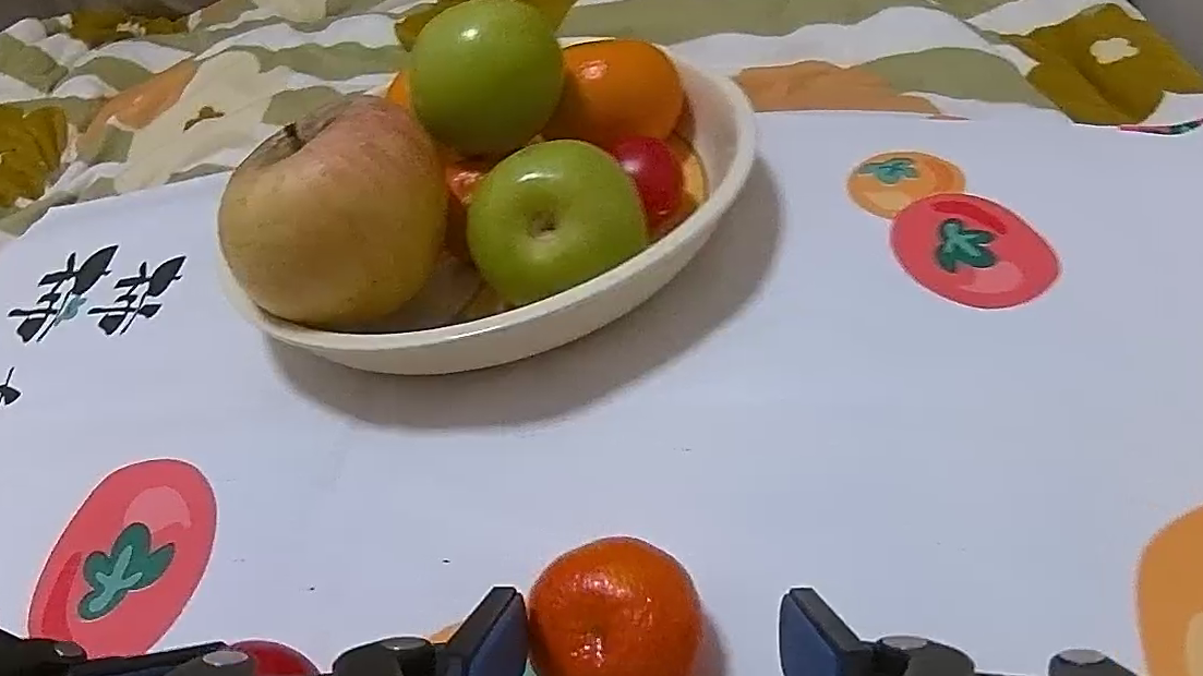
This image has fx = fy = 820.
Someone meant to say 'the left one' of the mandarin located at (613, 616) and the red tomato located at (971, 252), as the camera sees them, but said 'the right one' by mistake. Which did they intend, the red tomato located at (971, 252) or the mandarin located at (613, 616)?
Answer:
The mandarin.
Compared with the red tomato located at (971, 252), which side edge of the frame is the green apple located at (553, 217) farther from, left or right?
Answer:
Right.
If the camera faces along -z, as in OpenGL, which would have the larger z coordinate, the red tomato located at (971, 252) or the mandarin located at (613, 616)?
Answer:
The mandarin.
